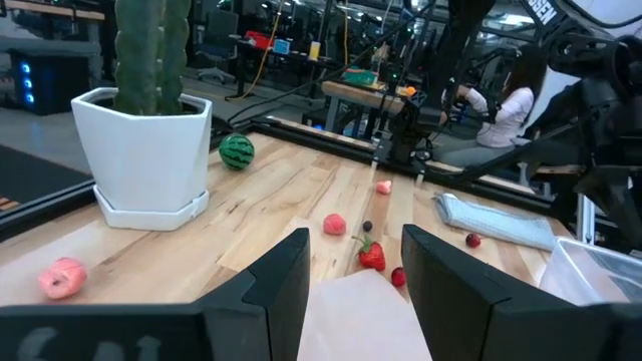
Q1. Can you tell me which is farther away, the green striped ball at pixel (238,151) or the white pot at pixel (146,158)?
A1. the green striped ball

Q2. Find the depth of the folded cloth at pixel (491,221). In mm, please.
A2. 572 mm

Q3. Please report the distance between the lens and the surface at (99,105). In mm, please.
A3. 350 mm

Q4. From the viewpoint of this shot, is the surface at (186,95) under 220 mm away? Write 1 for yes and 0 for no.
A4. 0

